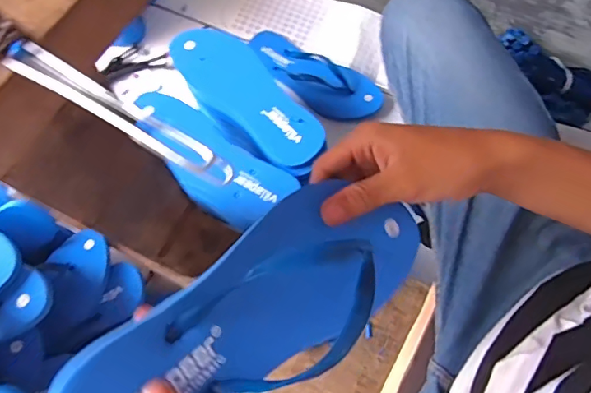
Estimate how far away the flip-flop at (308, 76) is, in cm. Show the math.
Edges: (248, 44), (382, 108)
Actual span ≈ 24.5 cm
Span in the image = sqrt((382 - 248)^2 + (108 - 44)^2) = 148 px
Focal length ≈ 490 px
Depth = focal length * actual span / span in the image = 490 * 24.5 / 148 = 81.1 cm
